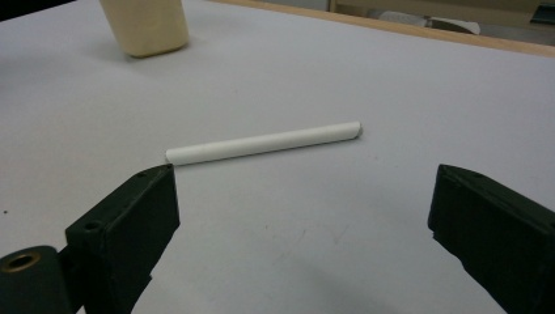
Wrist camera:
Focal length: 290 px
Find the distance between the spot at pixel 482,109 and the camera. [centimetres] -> 23.8
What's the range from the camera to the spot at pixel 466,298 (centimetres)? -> 13.3
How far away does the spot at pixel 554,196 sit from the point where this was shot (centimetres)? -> 17.3
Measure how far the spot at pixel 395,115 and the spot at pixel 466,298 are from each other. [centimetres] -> 14.6
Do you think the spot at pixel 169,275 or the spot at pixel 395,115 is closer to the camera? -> spot at pixel 169,275
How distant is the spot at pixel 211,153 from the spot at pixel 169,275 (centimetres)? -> 8.7
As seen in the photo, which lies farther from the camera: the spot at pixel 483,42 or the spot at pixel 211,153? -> spot at pixel 483,42
